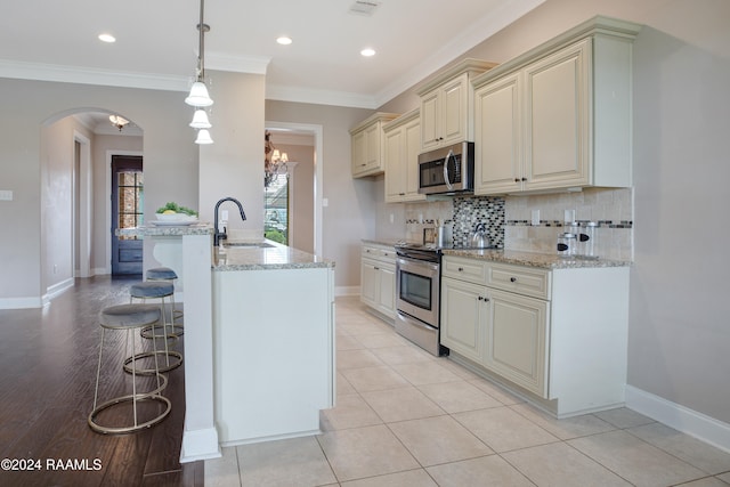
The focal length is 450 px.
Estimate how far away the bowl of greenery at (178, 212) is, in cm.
226.6
